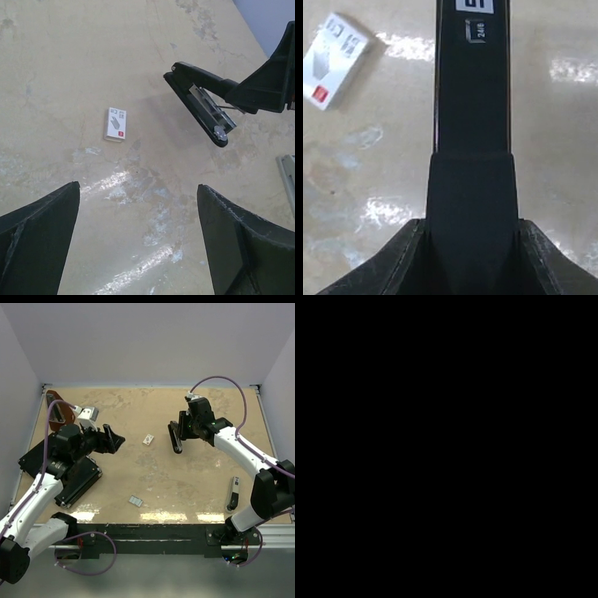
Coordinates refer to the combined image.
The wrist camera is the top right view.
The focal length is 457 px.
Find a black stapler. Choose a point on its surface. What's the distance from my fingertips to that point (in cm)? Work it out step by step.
Where the fingertips would meet: at (473, 228), depth ≈ 14.9 cm
Black stapler: at (471, 97), depth ≈ 14.8 cm
Ahead = object depth - fingertip depth = 14.8 - 14.9 = -0.1 cm
Right of the fingertips ≈ -0.1 cm
Down from the fingertips ≈ -4.2 cm
Straight-line distance = sqrt(ahead^2 + right^2 + down^2) = sqrt((-0.1)^2 + (-0.1)^2 + (-4.2)^2) = 4.2 cm
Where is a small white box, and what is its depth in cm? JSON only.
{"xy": [331, 62], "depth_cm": 27.8}
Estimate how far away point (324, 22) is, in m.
0.29
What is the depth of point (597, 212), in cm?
27.1
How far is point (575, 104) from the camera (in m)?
0.26
